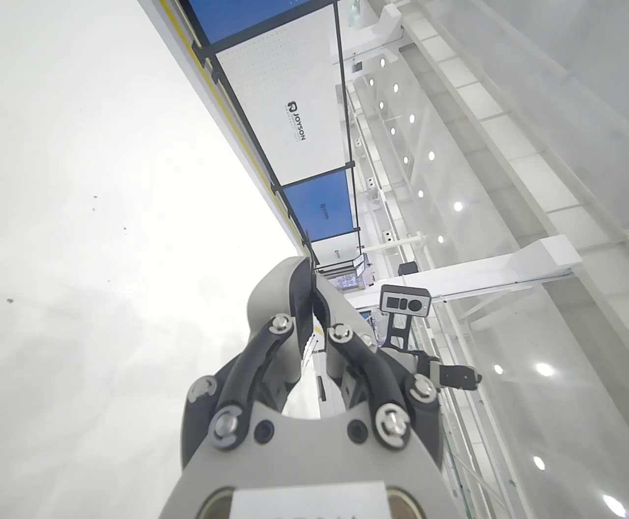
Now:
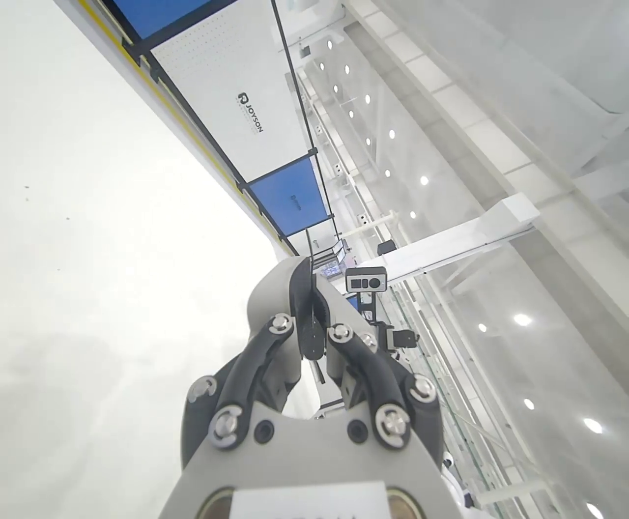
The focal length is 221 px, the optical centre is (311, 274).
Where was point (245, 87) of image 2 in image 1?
[296, 96]
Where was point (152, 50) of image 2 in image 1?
[217, 54]
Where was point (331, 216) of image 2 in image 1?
[357, 229]
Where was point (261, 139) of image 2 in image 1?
[302, 147]
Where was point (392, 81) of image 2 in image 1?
[441, 104]
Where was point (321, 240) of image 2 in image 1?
[343, 251]
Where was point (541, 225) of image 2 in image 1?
[581, 273]
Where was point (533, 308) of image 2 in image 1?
[559, 360]
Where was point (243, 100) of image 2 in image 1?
[291, 108]
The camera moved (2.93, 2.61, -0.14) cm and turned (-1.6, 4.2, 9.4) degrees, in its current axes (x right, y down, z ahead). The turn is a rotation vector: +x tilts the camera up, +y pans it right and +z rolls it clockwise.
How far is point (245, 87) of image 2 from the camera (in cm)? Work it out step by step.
Same point in image 1: (296, 96)
Lens distortion: small
Corrected for the turn = (296, 96) rotated by (1.6, -4.2, -9.4) degrees = (249, 90)
Disparity in x = 249 - 245 = 4 px, too small to triangulate
Depth by eye: about 183.4 cm
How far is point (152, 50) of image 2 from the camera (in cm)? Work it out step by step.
Same point in image 1: (217, 54)
Lens distortion: small
Corrected for the turn = (217, 54) rotated by (1.6, -4.2, -9.4) degrees = (156, 53)
Disparity in x = 156 - 152 = 4 px, too small to triangulate
Depth by eye: about 152.0 cm
